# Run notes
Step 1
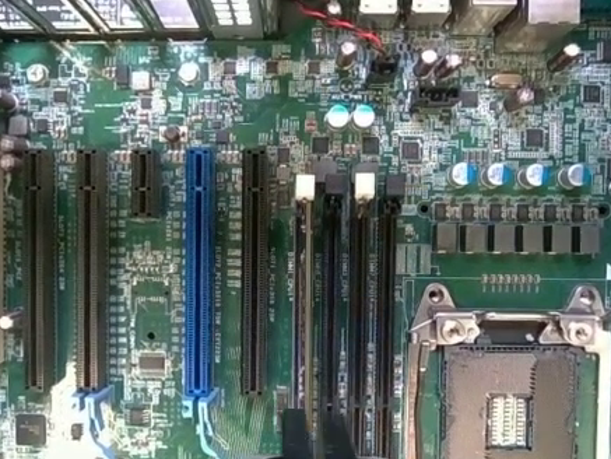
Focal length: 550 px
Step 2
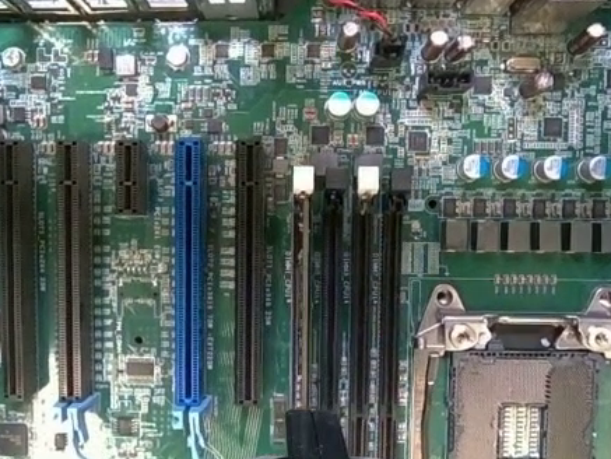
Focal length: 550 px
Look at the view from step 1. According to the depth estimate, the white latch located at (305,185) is 19.1 centimeters from the camera.
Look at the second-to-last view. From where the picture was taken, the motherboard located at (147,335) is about 20.4 centimeters away.
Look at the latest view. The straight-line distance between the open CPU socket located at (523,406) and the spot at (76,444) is 15.4 centimeters.
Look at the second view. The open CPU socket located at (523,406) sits 19.2 centimeters from the camera.
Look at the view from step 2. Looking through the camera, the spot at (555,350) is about 19.3 centimeters away.
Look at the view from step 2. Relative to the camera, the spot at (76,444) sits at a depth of 17.7 centimeters.
